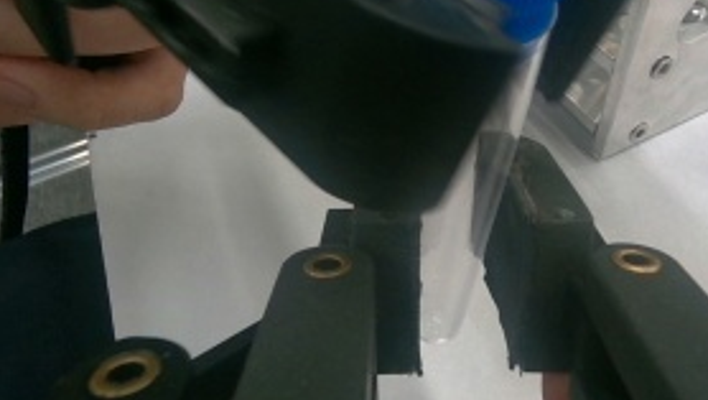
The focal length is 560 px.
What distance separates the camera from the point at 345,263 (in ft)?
0.244

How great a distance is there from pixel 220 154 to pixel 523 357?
0.183 m

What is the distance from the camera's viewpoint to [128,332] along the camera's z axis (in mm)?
195

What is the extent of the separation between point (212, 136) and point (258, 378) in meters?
0.203

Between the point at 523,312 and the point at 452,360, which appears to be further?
the point at 452,360

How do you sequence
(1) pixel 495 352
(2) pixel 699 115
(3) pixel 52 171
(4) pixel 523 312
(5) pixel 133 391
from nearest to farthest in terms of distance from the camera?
(5) pixel 133 391 < (4) pixel 523 312 < (1) pixel 495 352 < (2) pixel 699 115 < (3) pixel 52 171

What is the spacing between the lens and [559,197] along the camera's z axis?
0.262ft

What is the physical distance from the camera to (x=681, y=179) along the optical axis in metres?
0.194

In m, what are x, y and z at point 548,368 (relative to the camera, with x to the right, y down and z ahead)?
(0.030, 0.026, 0.083)

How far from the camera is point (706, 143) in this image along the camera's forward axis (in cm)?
20.1

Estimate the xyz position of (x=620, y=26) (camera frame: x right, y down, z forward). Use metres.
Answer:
(0.085, -0.055, 0.167)

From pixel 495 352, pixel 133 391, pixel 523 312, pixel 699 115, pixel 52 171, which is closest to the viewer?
pixel 133 391

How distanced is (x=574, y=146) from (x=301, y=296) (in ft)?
0.570

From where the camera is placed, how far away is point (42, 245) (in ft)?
0.906

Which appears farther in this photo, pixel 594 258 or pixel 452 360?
pixel 452 360

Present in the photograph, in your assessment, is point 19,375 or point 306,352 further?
point 19,375

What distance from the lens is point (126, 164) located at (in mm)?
246

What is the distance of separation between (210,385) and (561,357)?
1.99 inches

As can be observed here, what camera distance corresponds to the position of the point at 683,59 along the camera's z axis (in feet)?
0.587

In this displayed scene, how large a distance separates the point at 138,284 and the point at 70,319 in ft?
0.188

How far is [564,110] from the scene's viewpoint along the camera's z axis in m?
0.220

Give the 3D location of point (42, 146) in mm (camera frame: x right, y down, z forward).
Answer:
(-635, -111, 1199)

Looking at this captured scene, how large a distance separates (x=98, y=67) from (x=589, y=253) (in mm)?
124
